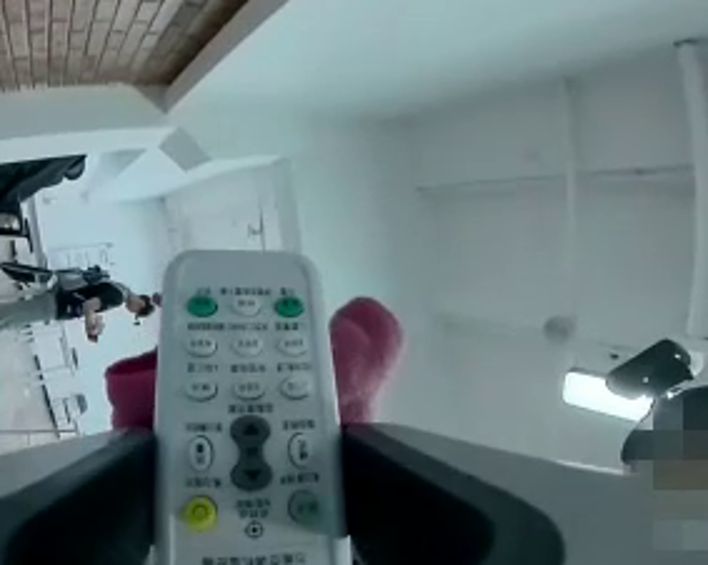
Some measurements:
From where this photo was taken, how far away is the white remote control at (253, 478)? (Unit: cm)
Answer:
About 8.3 cm.
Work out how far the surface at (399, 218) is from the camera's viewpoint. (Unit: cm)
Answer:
I'd say 259.9 cm.
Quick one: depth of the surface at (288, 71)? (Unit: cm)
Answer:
About 118.1 cm from the camera.
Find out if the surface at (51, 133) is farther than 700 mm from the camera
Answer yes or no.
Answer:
yes
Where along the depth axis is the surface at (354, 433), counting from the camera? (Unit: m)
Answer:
Estimated at 0.092 m.
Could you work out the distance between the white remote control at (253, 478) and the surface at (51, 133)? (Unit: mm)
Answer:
Just about 1585 mm.
